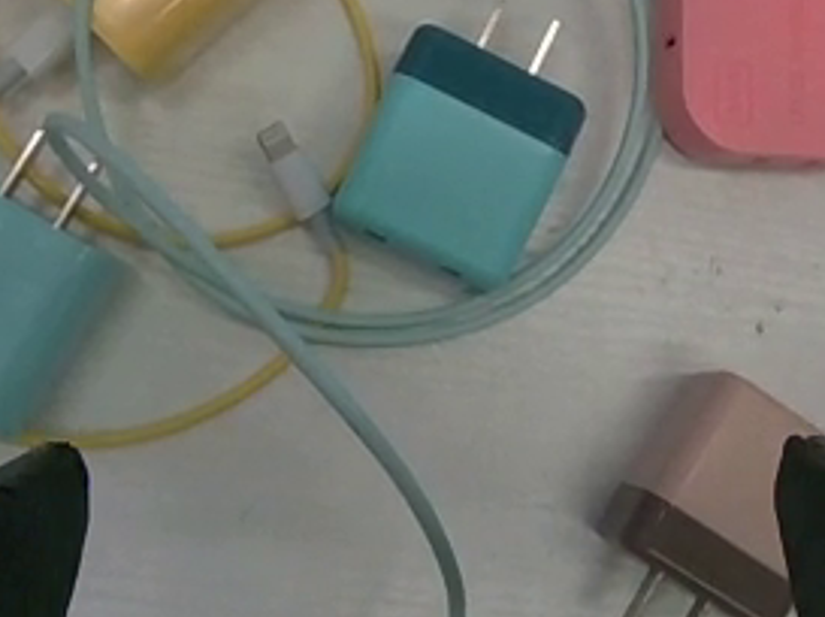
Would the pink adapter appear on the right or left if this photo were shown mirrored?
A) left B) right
A
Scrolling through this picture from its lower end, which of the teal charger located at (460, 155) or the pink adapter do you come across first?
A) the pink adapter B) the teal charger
B
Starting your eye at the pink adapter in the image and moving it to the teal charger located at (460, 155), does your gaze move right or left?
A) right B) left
B
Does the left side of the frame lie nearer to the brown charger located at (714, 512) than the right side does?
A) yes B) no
B
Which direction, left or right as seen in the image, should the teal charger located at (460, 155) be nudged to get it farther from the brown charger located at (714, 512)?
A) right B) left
B
